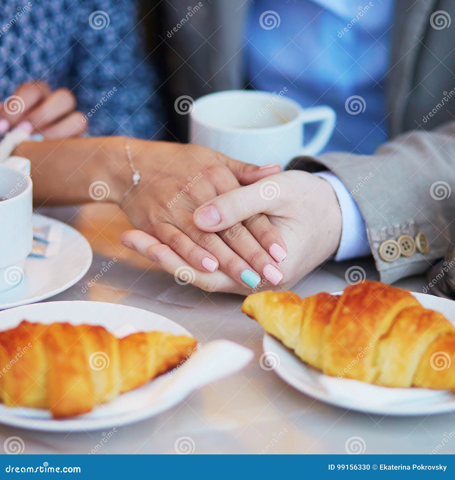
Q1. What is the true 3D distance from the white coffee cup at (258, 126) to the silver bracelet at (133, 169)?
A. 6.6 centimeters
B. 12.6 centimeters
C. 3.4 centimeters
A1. B

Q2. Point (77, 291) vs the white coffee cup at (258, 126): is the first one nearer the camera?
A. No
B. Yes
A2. B

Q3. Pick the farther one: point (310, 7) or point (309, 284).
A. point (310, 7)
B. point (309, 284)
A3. A

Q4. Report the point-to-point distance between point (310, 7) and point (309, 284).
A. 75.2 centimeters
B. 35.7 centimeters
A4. B

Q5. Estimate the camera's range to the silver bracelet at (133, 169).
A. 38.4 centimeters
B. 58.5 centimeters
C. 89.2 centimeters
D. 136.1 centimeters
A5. B

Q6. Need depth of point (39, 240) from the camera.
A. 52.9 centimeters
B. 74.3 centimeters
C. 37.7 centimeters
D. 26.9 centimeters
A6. A

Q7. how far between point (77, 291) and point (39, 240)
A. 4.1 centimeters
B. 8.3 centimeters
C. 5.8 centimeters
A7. C

